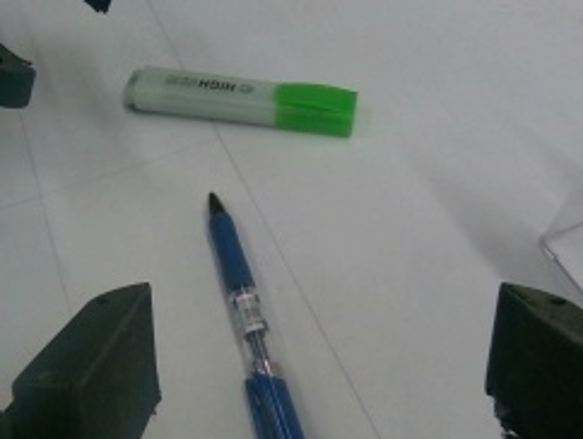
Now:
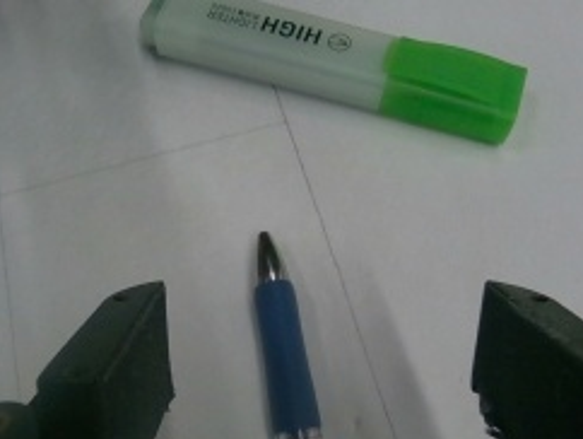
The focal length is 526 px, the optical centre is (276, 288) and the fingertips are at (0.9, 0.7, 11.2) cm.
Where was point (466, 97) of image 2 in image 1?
[324, 110]
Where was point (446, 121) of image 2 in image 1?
[316, 126]
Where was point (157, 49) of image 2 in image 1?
[136, 105]
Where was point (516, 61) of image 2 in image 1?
[350, 88]
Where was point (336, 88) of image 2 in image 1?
[247, 114]
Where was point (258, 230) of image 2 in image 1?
[209, 197]
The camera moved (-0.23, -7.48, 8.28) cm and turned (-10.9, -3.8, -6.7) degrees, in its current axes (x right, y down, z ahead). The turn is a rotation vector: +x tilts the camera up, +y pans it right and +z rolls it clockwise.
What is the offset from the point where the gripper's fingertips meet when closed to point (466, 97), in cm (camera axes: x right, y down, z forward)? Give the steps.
In image 1: (324, 110)
Lens distortion: small
Corrected for the turn = (324, 110) rotated by (10.9, 3.8, 6.7) degrees = (394, -3)
Disparity in y = -3 - 97 = -100 px
Pixels from centre = -3 - 288 = -291 px
Depth = (focal length · move down - pixels from centre · move ahead) / disparity = (526 · (-7.48) - (-291) · 8.28) / (-100) = (-3934.48 - (-2409.48)) / (-100) = -1525 / (-100) = 15.2 cm
Right of the camera = (x - centre x) · depth / focal length = (466 - 276) · 15.2 / 526 = 5.5 cm
Down from the camera = (y - centre y) · depth / focal length = (97 - 288) · 15.2 / 526 = -5.5 cm
From the fingertips = (right, down, depth) - fingertips = (5.5, -5.5, 15.2) - (0.9, 0.7, 11.2) = (4.6, -6.2, 4.0) cm
If I closed now, would that point be between the fingertips? no
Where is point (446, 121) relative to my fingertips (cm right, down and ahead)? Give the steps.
In image 1: (316, 126)
Lens distortion: small
Corrected for the turn = (316, 126) rotated by (10.9, 3.8, 6.7) degrees = (383, 15)
Disparity in y = 15 - 121 = -106 px
Pixels from centre = 15 - 288 = -273 px
Depth = (focal length · move down - pixels from centre · move ahead) / disparity = (526 · (-7.48) - (-273) · 8.28) / (-106) = (-3934.48 - (-2260.44)) / (-106) = -1674.04 / (-106) = 15.8 cm
Right of the camera = (x - centre x) · depth / focal length = (446 - 276) · 15.8 / 526 = 5.1 cm
Down from the camera = (y - centre y) · depth / focal length = (121 - 288) · 15.8 / 526 = -5.0 cm
From the fingertips = (right, down, depth) - fingertips = (5.1, -5.0, 15.8) - (0.9, 0.7, 11.2) = (4.2, -5.7, 4.6) cm
If I closed now, would that point be between the fingertips? no
